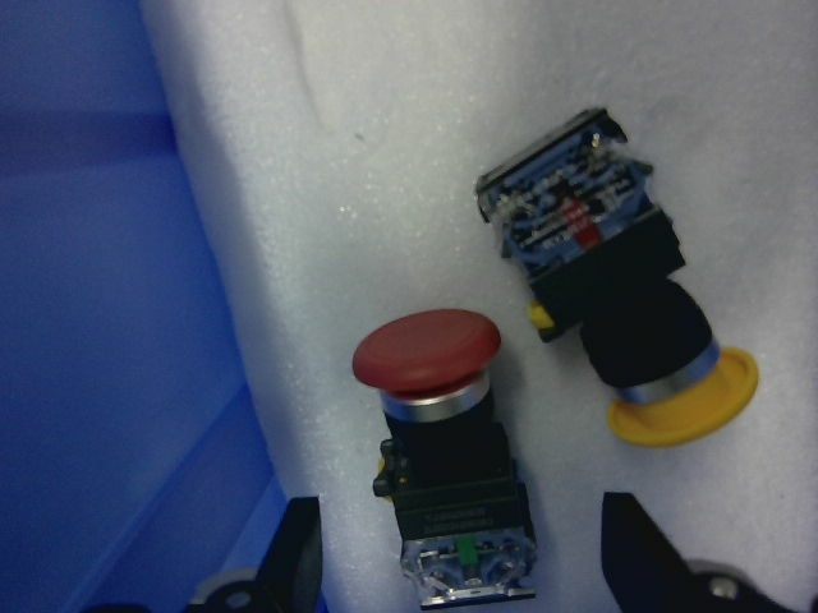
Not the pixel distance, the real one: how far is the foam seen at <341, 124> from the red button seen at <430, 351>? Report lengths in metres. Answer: I'd say 0.073 m.
